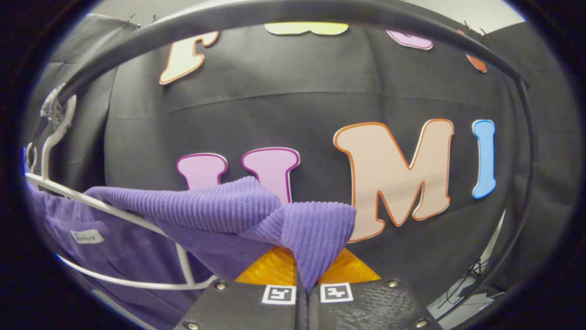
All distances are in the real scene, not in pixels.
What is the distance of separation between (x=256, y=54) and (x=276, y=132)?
9.97 inches

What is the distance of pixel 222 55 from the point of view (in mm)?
402

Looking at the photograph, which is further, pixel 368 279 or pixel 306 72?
pixel 306 72

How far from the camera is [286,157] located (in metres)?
0.393

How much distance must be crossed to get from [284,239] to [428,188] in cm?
43.1

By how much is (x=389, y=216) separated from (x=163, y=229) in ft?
1.410

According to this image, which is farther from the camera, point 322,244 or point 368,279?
point 322,244

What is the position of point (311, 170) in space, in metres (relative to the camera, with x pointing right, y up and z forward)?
(0.038, -0.014, 0.394)

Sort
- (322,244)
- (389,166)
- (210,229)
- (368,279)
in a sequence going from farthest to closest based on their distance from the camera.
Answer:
1. (389,166)
2. (210,229)
3. (322,244)
4. (368,279)

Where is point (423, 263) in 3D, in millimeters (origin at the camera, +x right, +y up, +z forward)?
(401, -365, 400)

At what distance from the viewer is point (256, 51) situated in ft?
1.306

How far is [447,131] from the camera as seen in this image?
0.353 metres

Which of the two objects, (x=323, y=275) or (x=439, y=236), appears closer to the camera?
(x=323, y=275)

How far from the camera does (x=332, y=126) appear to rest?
1.251 ft

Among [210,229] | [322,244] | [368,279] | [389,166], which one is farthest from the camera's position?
[389,166]

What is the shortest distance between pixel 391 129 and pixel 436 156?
0.150 meters

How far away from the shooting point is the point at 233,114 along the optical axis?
405mm

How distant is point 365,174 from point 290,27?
0.492 meters

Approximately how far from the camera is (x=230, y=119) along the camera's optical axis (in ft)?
1.331

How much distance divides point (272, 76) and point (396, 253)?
61.2cm

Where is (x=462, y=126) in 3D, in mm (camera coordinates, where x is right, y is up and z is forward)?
(495, 122, 365)

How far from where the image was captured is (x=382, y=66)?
0.374m

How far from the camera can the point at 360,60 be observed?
376mm
